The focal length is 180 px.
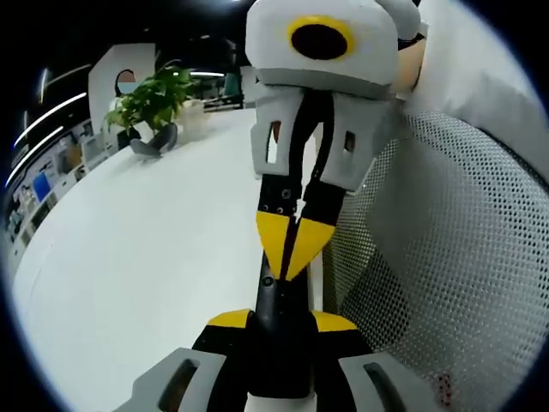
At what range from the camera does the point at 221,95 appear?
1337 mm

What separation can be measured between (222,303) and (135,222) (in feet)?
0.652

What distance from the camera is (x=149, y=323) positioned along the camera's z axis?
10.7 centimetres

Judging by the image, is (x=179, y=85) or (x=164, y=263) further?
(x=179, y=85)

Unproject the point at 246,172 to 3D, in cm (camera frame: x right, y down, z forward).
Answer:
(-6.5, -8.3, 30.7)

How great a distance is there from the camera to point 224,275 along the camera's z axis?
154 millimetres

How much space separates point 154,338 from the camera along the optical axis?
3.85 inches

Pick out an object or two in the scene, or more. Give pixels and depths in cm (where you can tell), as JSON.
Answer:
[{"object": "white table", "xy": [129, 257]}, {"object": "potted plant", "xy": [152, 104], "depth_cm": 37.0}]

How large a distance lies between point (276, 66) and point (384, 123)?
0.239 ft

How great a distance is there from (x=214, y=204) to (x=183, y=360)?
21.0cm

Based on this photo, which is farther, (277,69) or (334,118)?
(334,118)

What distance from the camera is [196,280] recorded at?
14.8 cm

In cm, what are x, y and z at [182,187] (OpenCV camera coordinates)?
(-17.6, -5.5, 27.7)

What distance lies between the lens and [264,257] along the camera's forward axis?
162mm

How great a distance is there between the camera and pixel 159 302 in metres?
0.125

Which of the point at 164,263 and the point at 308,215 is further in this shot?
the point at 164,263

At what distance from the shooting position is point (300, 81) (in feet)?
0.283

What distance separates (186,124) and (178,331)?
0.592 meters
